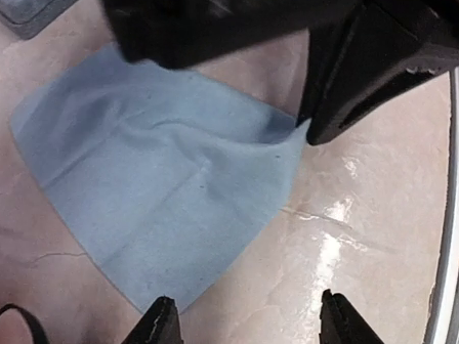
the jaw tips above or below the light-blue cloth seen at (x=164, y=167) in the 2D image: below
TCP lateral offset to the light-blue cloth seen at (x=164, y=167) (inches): left: 1.6
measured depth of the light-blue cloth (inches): 6.8
